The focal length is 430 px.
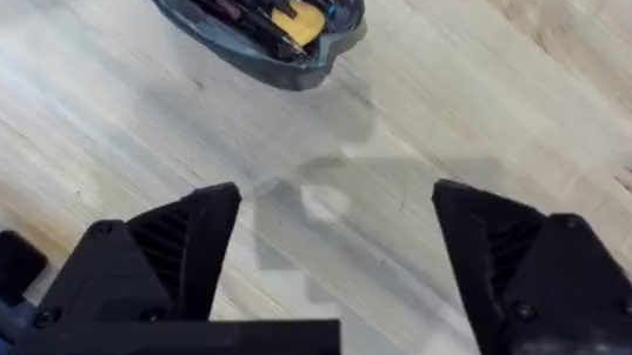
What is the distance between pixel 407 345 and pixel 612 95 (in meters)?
0.28

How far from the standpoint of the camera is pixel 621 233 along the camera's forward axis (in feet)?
1.23

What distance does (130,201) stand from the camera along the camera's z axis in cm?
37.6

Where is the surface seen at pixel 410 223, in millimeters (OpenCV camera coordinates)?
(82, 41, 375)

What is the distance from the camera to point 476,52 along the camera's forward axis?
14.29 inches

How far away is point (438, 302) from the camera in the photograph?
0.38 meters

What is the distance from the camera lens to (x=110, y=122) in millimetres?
371

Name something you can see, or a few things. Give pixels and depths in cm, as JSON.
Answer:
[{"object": "bag", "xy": [206, 17], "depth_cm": 32.1}]

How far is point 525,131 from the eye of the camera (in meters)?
0.37

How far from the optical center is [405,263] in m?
0.38

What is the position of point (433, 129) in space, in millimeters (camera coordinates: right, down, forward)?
(102, -41, 369)

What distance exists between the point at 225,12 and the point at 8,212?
25.2cm

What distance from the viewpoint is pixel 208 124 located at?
1.214 ft

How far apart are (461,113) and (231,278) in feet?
0.81

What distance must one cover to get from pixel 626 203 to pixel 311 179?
0.922 ft
